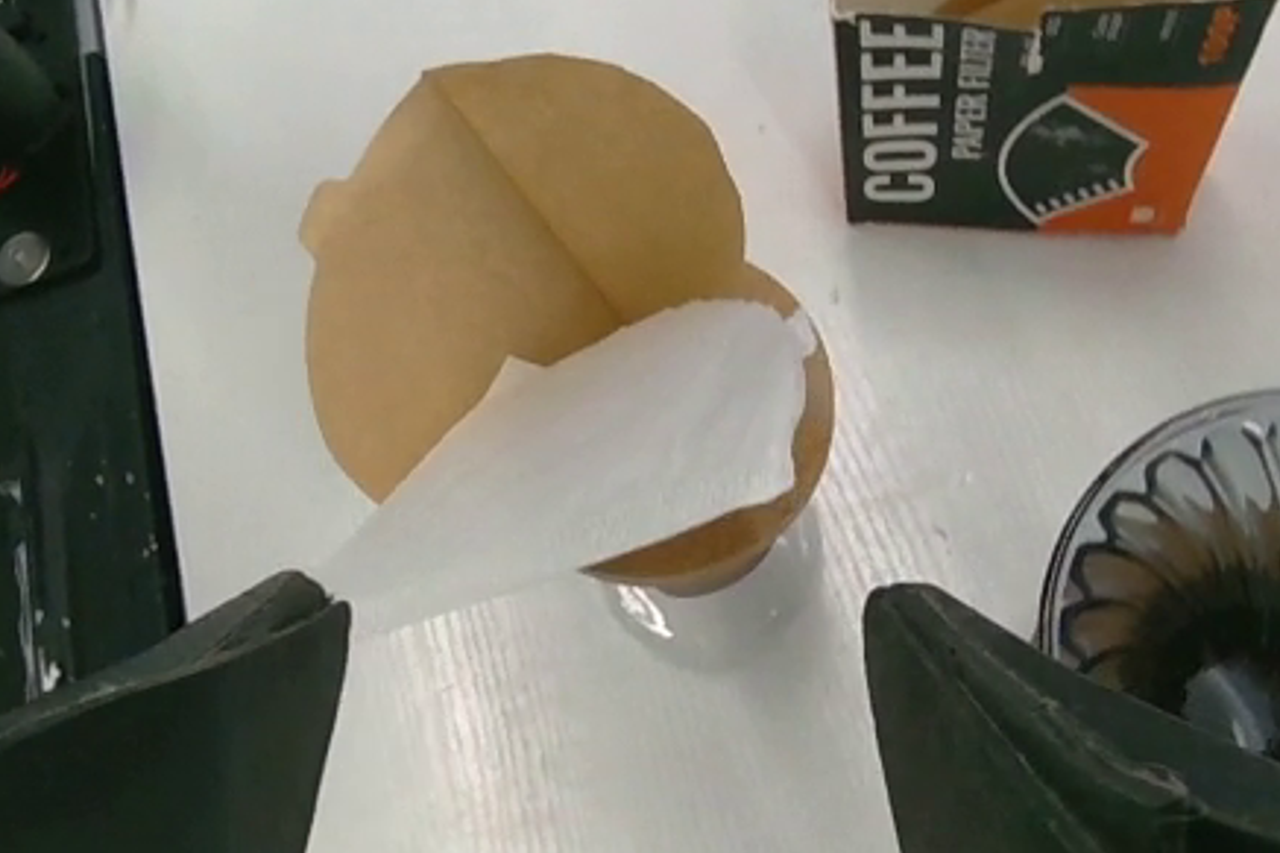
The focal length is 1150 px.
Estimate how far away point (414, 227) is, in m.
0.268
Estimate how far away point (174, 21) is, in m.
0.605
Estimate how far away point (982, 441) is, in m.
0.445
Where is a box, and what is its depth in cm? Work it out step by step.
Pixel: (1044, 30)
Edge pixels: (836, 48), (1255, 48)
Size in the image = 1255 - 836 = 419 px
Real size: about 13.0 cm
Distance from the camera = focal length * real size / size in the image = 1150 * 13.0 / 419 = 35.7 cm
